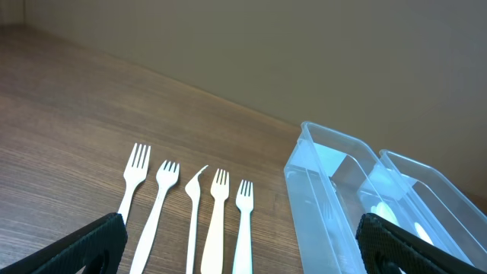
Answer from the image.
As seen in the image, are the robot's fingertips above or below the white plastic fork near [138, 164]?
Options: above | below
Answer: below
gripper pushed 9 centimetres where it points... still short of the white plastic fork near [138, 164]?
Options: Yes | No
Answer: Yes
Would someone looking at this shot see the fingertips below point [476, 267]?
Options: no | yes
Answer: no
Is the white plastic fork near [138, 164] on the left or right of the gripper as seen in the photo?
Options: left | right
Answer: left
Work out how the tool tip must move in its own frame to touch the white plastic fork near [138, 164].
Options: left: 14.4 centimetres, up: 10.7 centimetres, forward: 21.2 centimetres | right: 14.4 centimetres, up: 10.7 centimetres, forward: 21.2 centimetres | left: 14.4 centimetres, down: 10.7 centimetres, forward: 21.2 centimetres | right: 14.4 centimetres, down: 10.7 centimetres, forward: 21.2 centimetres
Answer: left: 14.4 centimetres, down: 10.7 centimetres, forward: 21.2 centimetres
